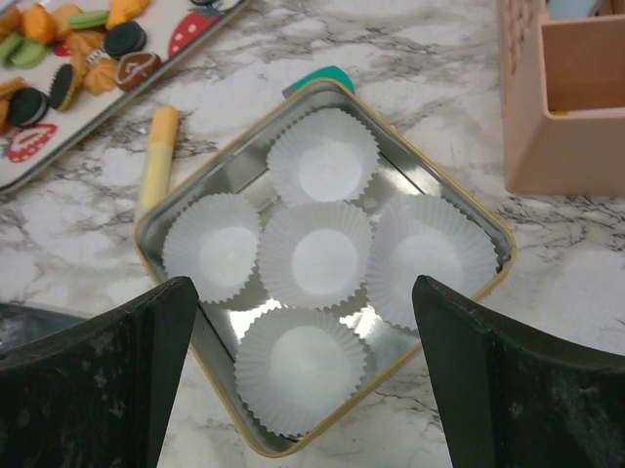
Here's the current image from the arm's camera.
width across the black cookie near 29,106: 4 centimeters
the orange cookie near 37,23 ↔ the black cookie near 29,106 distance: 10 centimeters
